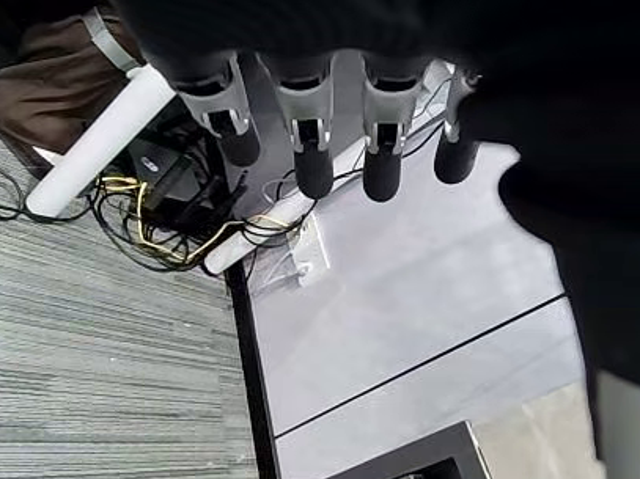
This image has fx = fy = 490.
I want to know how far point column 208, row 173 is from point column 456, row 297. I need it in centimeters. Around 64.5 centimeters, point to point.
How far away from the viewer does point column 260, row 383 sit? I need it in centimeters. Maybe 95.9 centimeters.
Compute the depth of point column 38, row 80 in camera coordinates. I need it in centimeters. It's 80.9 centimeters away.
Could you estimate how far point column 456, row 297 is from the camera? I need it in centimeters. Point column 456, row 297 sits about 78.6 centimeters away.
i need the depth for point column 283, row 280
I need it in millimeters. 1007 millimeters.
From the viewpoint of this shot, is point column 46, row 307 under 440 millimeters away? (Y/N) N.
